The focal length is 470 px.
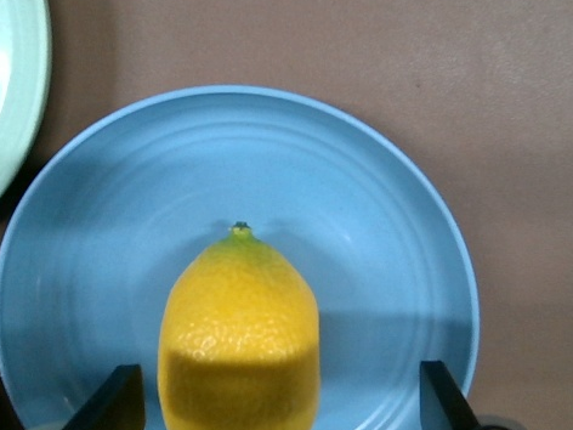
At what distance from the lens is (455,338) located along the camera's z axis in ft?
0.63

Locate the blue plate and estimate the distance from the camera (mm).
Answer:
(384, 220), 193 mm

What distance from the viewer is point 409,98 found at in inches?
7.72

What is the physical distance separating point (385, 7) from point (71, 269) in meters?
0.17

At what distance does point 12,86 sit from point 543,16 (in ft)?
0.71

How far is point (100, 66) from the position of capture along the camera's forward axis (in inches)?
7.93

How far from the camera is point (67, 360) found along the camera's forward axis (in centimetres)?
21.1

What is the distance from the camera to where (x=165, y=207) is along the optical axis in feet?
0.67

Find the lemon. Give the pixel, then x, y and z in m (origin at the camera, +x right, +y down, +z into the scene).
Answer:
(240, 348), at (-0.014, 0.043, 0.154)

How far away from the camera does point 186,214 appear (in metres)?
0.20

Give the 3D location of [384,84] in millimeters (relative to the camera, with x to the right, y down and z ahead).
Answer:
(42, -55, 196)

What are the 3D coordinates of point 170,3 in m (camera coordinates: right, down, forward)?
(-0.048, -0.089, 0.195)

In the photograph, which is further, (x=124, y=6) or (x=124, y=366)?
(x=124, y=6)

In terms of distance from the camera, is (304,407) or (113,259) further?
(113,259)

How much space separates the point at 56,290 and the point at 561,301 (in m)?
0.22

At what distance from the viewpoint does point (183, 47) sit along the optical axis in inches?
7.80

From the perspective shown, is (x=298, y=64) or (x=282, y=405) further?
(x=298, y=64)

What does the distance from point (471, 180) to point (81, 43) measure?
0.18m

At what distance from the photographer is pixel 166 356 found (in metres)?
0.16
